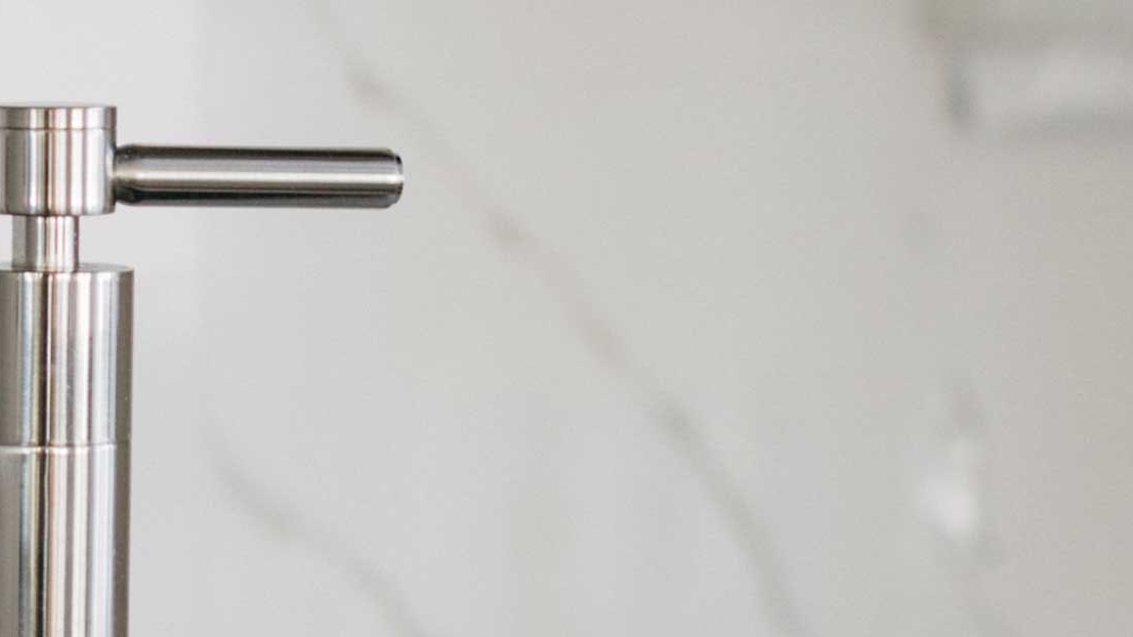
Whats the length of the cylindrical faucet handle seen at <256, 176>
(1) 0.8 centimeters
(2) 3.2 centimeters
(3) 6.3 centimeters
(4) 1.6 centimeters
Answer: (3) 6.3 centimeters
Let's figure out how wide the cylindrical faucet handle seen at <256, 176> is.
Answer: 1.1 centimeters
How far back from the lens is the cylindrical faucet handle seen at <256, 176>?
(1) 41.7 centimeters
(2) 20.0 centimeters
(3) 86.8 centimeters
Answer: (3) 86.8 centimeters
